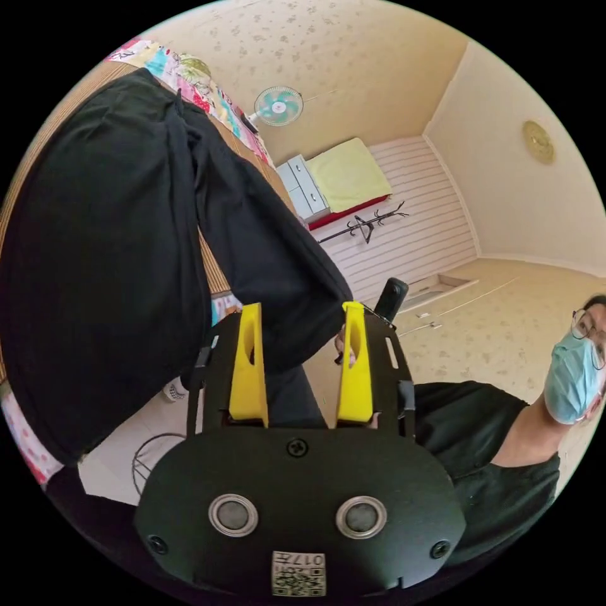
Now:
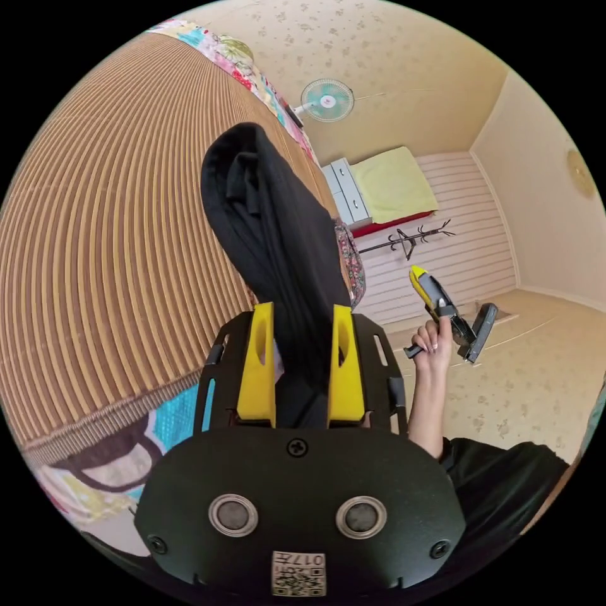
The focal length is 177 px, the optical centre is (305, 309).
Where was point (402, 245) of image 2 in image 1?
[361, 230]
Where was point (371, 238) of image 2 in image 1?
[330, 227]
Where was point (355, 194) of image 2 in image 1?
[311, 187]
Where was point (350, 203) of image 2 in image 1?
[308, 197]
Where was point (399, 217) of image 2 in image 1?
[356, 204]
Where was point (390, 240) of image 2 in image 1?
[348, 226]
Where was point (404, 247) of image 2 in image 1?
[363, 231]
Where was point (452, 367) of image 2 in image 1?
[413, 331]
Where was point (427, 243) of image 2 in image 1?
[384, 225]
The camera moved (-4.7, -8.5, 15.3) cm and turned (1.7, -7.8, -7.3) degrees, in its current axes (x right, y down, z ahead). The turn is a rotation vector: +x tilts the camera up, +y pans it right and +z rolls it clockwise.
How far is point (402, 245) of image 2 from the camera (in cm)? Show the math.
In image 1: (361, 230)
Lens distortion: too large to triangulate
Estimated depth ≈ 203.0 cm
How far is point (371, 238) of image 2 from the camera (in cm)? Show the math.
In image 1: (330, 227)
Lens distortion: too large to triangulate
Estimated depth ≈ 221.3 cm
